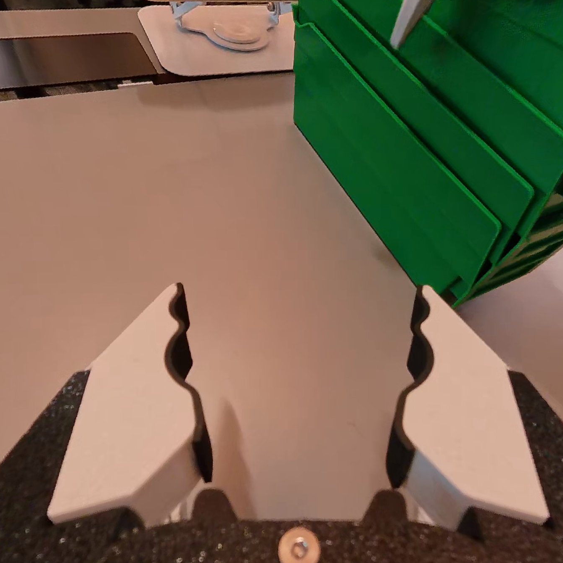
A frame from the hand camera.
Estimate the distance between the camera and the metal-footed wooden stand at (x=221, y=41). Answer in inches.
18.8 inches.

Work out how far the bare beige tabletop at (x=117, y=220) is from the camera's viewpoint. Answer in inches.
11.9 inches.

How far off is pixel (x=163, y=270) from whoever took this picture? Answer in inches.
10.9 inches.

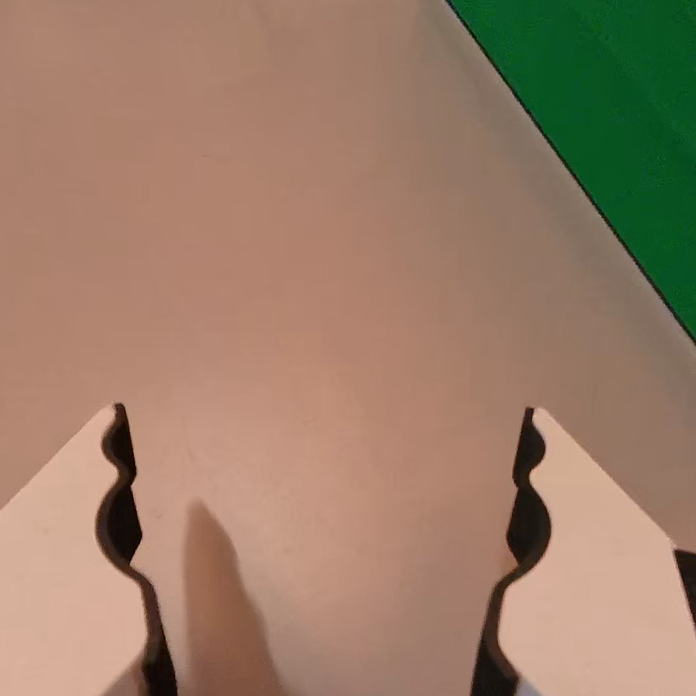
Estimate the distance between the camera and the table at (x=94, y=264). Answer in inches.
9.2 inches.

Work out how far pixel (x=73, y=318) is from the camera's viewpoint. Answer in inches.
8.7 inches.

How far off is pixel (x=6, y=365) from whoever took this picture? Answer in inches.
8.2 inches.

